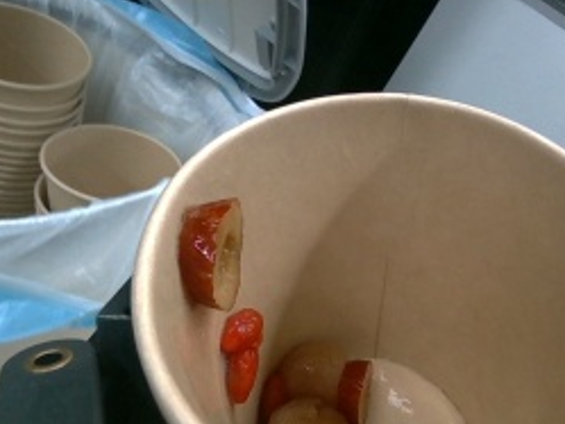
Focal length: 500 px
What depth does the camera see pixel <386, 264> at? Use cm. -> 13.4 centimetres
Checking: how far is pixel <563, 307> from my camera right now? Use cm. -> 8.6 centimetres
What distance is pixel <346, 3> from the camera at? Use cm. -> 141.4 centimetres
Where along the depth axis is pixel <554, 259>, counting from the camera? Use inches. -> 3.4 inches
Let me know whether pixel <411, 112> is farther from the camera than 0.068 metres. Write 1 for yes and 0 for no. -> 1
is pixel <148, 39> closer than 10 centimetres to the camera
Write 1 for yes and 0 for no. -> 0
